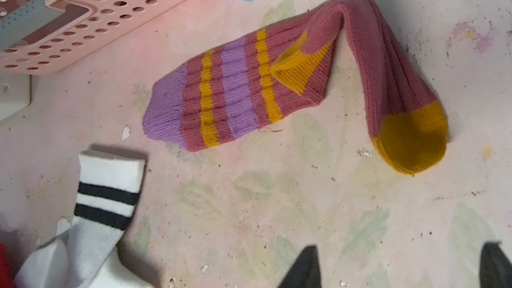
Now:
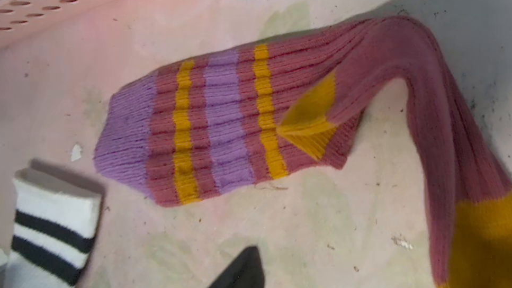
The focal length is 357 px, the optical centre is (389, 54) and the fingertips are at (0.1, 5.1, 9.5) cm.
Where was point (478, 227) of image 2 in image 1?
[412, 125]
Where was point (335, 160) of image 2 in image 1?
[313, 95]
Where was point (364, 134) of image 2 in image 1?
[334, 82]
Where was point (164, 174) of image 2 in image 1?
[193, 126]
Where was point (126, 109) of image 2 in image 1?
[165, 88]
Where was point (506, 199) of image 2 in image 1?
[431, 106]
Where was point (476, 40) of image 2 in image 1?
[406, 5]
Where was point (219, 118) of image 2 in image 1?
[232, 84]
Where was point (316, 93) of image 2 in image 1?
[296, 44]
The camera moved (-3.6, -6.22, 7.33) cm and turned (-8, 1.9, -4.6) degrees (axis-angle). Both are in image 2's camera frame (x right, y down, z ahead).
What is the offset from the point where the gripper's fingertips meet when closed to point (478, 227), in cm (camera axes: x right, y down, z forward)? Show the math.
In image 1: (412, 125)
Lens distortion: small
Corrected for the turn = (412, 125) rotated by (8, -1.9, 4.6) degrees = (396, 75)
Disparity in y = 75 - 227 = -152 px
Pixels from centre = 75 - 54 = 21 px
Depth = (focal length × move down - pixels from centre × move ahead) / disparity = (357 × (-6.22) - 21 × 7.33) / (-152) = (-2220.54 - 153.93) / (-152) = -2374.47 / (-152) = 15.6 cm
Right of the camera ≈ 3.9 cm
Down from the camera ≈ 7.0 cm
Offset = (right, down, depth) - fingertips = (3.9, 7.0, 15.6) - (0.1, 5.1, 9.5) = (3.8, 1.9, 6.1) cm
Would closing now pinch that exact spot? no
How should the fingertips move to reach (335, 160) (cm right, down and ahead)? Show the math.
In image 1: (313, 95)
Lens distortion: small
Corrected for the turn = (313, 95) rotated by (8, -1.9, 4.6) degrees = (300, 38)
Disparity in y = 38 - 160 = -122 px
Pixels from centre = 38 - 54 = -16 px
Depth = (focal length × move down - pixels from centre × move ahead) / disparity = (357 × (-6.22) - (-16) × 7.33) / (-122) = (-2220.54 - (-117.28)) / (-122) = -2103.26 / (-122) = 17.2 cm
Right of the camera ≈ -2.6 cm
Down from the camera ≈ 4.8 cm
Offset = (right, down, depth) - fingertips = (-2.6, 4.8, 17.2) - (0.1, 5.1, 9.5) = (-2.7, -0.3, 7.7) cm
Would closing now pinch that exact spot? no
